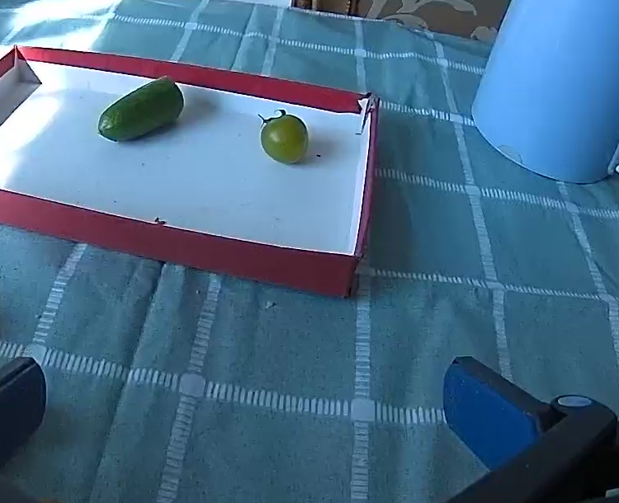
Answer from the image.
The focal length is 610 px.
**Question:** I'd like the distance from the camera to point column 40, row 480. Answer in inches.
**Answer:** 10.2 inches.

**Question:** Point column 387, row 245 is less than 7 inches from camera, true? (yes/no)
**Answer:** No.

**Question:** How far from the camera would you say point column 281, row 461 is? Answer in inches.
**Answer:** 11.5 inches.

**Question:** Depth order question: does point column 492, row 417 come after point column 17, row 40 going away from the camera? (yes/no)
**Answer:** No.

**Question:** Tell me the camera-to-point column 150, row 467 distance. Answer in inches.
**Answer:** 10.9 inches.

